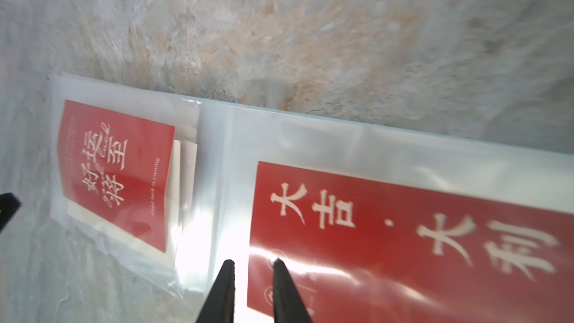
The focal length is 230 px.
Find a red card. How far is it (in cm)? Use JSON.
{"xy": [115, 148], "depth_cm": 18.1}
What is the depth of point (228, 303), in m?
0.072
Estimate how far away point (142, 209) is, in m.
0.172
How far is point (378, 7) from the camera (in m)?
0.129
